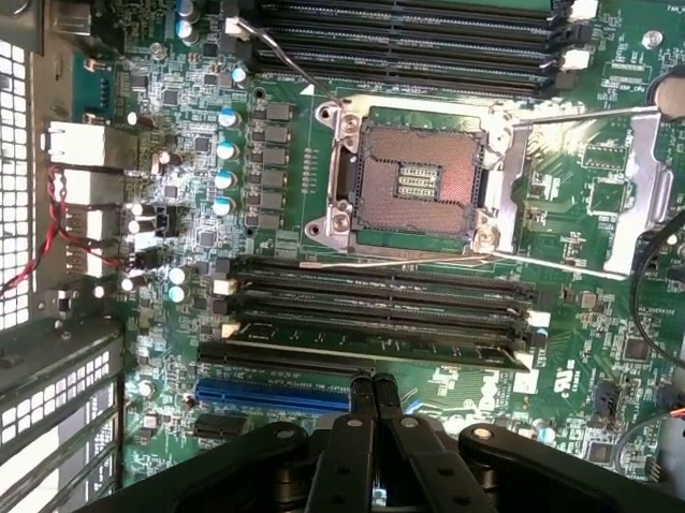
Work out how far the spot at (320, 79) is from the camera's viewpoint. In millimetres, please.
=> 200 millimetres
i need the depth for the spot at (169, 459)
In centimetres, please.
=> 22.9 centimetres
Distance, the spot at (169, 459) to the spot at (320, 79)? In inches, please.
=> 8.5 inches
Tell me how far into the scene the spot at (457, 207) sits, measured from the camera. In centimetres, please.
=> 20.3 centimetres
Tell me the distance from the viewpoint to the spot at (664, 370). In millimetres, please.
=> 211 millimetres
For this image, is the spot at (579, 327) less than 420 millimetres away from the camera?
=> yes
